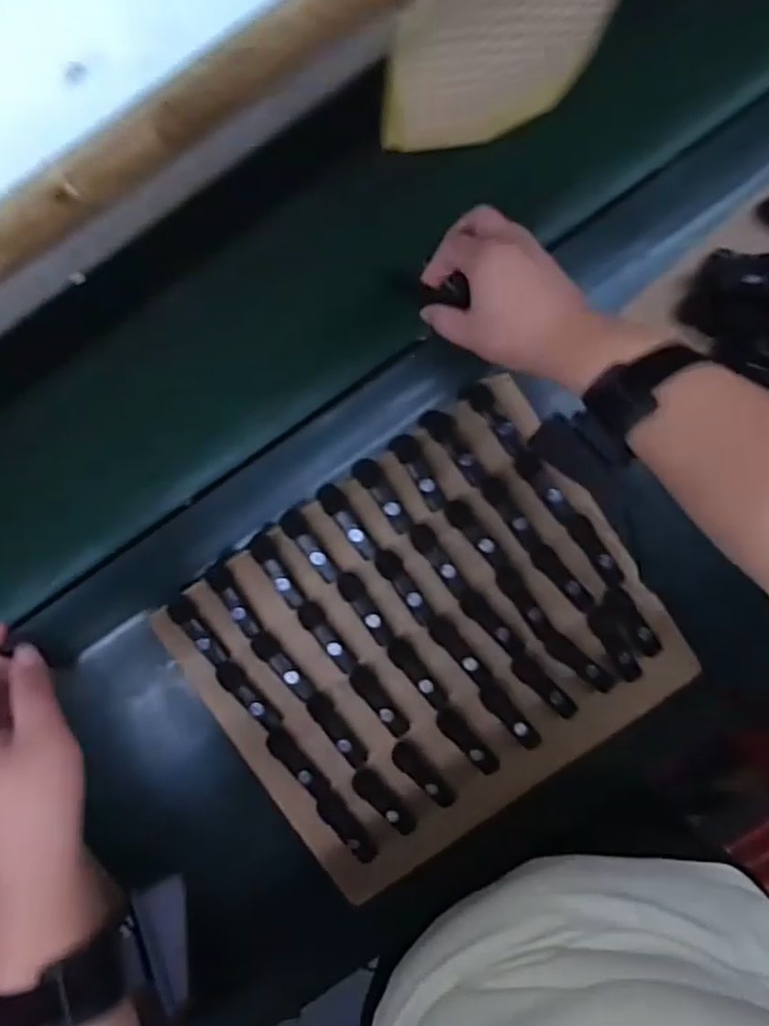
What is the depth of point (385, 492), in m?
0.548
